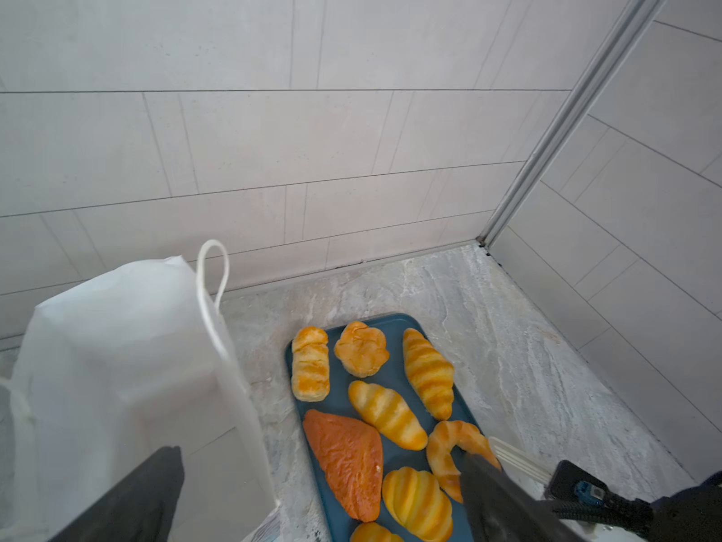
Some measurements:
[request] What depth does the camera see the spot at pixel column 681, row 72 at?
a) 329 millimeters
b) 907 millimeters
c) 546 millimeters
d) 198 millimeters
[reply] c
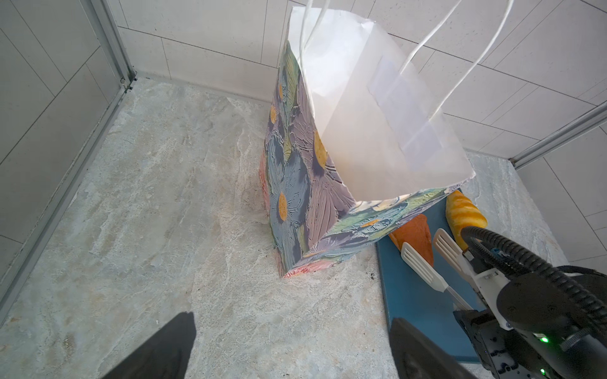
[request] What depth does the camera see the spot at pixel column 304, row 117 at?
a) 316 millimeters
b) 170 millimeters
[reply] b
